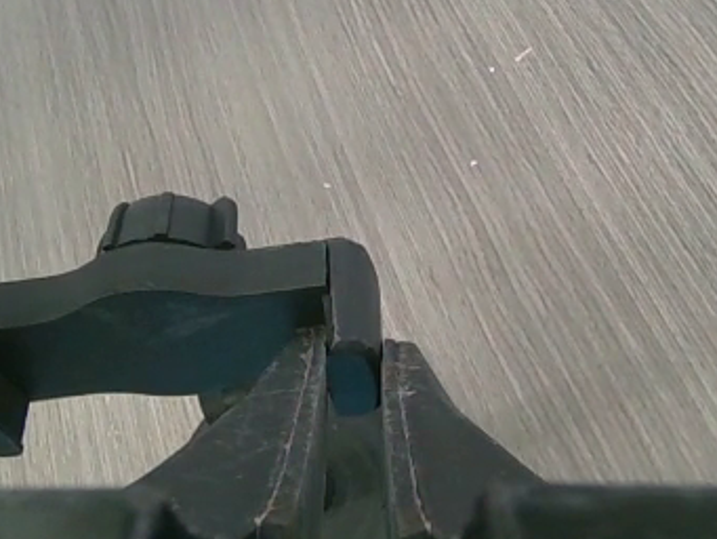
| the spot at [356, 531] depth estimate | 32.4 cm |
| the spot at [57, 11] vs the spot at [354, 508] farther | the spot at [57, 11] |
| closer to camera (the spot at [284, 78] vs the spot at [474, 436]) | the spot at [474, 436] |
| the spot at [354, 508]–the spot at [284, 78] distance | 23.5 cm |
| the spot at [3, 205]/the spot at [684, 165] closer to camera | the spot at [684, 165] |
